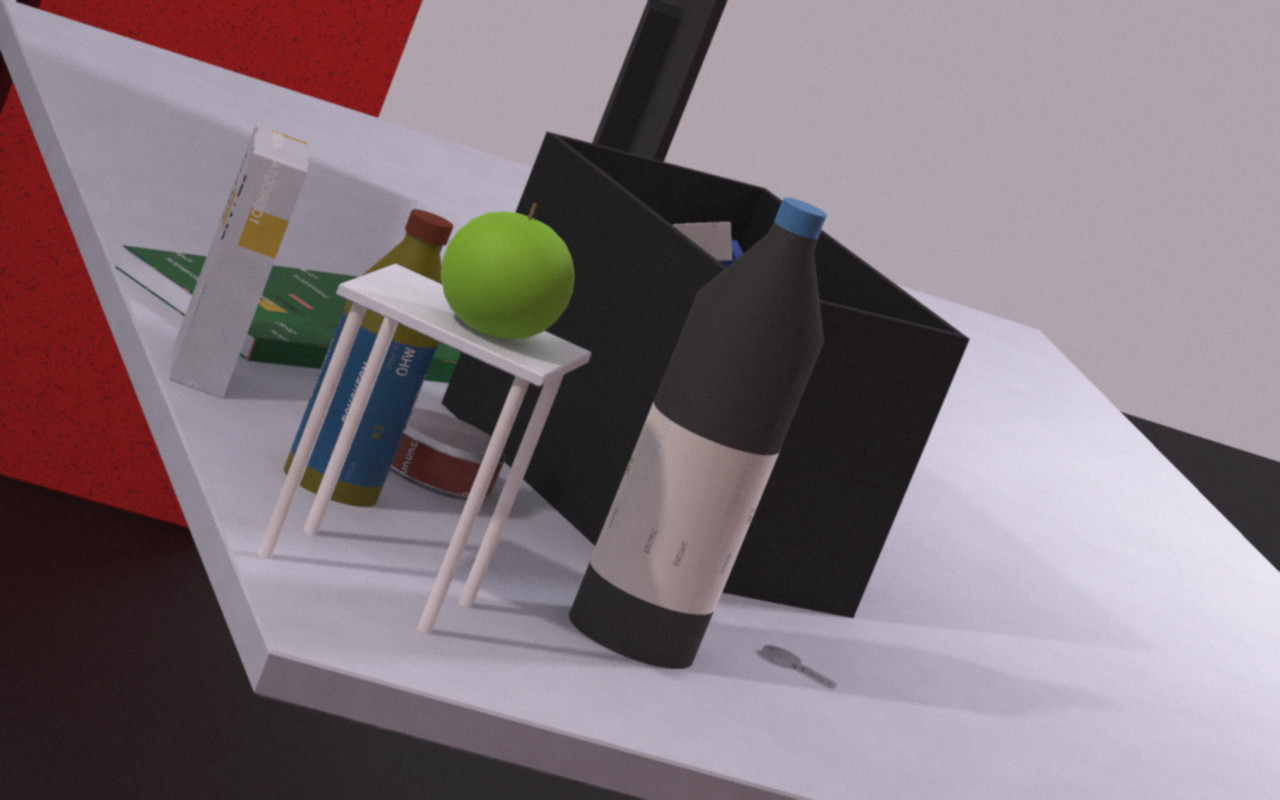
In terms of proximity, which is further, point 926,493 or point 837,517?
point 926,493

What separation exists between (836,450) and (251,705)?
2035 mm

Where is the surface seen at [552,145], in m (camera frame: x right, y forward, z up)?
(-0.064, 3.282, 0.185)

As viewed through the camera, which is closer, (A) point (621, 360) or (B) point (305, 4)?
(A) point (621, 360)

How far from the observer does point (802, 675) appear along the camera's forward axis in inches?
119.50

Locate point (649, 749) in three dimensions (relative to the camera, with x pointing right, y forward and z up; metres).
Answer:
(0.006, 2.766, -0.214)

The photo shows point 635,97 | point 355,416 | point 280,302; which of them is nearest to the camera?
point 355,416

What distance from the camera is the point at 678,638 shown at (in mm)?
2930

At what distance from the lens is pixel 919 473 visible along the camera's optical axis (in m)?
3.700

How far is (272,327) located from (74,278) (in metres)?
2.192

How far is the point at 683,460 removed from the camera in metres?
2.895

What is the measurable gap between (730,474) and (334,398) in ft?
0.929

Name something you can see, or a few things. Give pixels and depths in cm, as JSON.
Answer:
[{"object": "box", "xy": [239, 261], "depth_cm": 311.1}, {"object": "bottle", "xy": [707, 449], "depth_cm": 289.0}]

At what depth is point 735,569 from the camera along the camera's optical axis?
314.8 cm

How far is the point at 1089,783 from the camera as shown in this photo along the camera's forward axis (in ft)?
10.006

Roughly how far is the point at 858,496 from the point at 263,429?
16.58 inches

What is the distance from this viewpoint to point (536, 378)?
2.764 m

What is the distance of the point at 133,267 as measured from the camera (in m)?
3.348
